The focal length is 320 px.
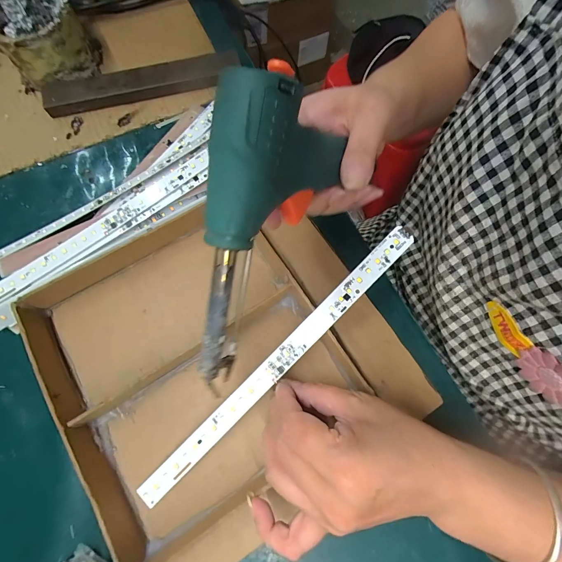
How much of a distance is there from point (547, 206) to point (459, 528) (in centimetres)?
19.2

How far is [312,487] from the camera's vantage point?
18.0 cm

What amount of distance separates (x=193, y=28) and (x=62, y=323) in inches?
16.46

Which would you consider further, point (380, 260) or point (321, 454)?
point (380, 260)

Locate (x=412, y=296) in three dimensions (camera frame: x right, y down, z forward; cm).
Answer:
(12.3, 1.4, 29.9)

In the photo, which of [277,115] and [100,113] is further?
[100,113]

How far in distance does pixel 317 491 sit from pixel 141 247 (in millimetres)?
231

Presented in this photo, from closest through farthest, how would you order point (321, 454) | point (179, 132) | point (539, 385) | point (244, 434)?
point (321, 454) < point (539, 385) < point (244, 434) < point (179, 132)

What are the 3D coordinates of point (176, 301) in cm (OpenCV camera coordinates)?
(-9.4, 1.9, 28.6)

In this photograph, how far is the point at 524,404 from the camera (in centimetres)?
21.6

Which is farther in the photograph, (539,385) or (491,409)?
(491,409)

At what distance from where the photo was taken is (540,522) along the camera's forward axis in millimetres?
183

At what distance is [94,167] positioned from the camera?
1.086ft

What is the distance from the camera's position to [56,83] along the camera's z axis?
1.091 ft

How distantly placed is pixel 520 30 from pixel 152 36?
44.0 centimetres

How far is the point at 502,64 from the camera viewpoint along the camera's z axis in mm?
192

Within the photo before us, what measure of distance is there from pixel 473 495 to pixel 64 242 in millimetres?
364

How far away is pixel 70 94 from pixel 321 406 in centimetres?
39.2

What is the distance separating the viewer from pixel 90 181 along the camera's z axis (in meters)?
0.328

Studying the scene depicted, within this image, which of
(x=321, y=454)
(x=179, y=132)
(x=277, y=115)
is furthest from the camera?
(x=179, y=132)

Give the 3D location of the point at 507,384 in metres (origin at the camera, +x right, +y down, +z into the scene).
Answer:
(0.159, 0.072, 0.223)

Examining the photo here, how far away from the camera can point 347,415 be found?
20.3 cm

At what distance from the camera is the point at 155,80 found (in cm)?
33.9
